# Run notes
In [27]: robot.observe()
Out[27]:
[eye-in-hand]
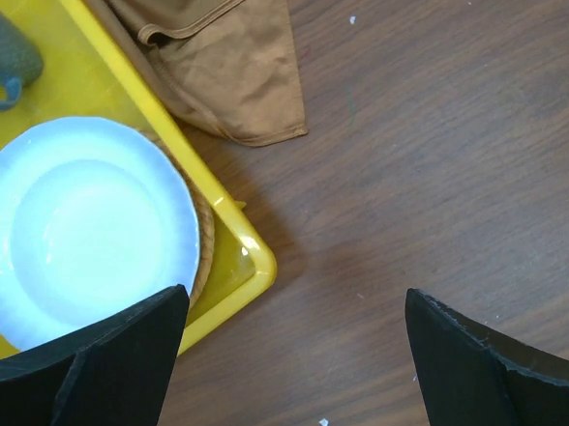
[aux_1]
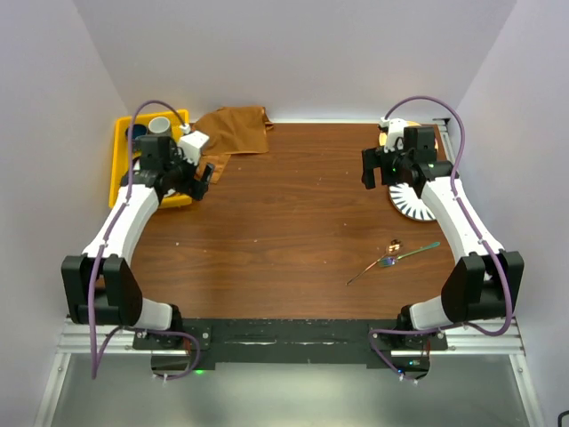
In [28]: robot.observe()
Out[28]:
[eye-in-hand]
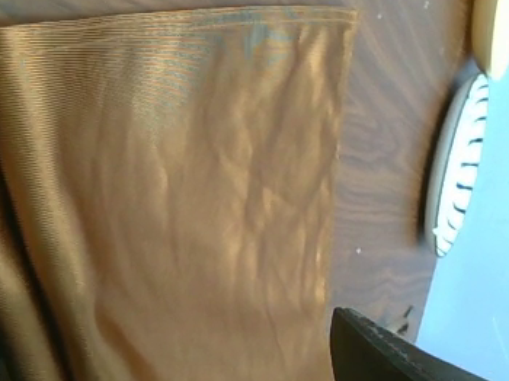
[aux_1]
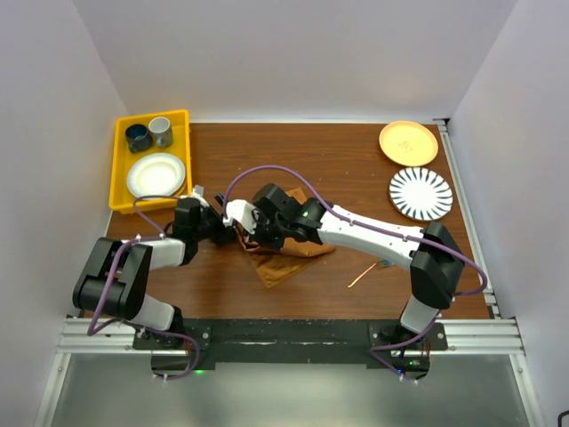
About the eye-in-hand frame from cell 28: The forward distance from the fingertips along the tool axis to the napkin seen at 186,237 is 6 cm.
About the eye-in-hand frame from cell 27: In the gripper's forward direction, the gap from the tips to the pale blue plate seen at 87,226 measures 12 cm.
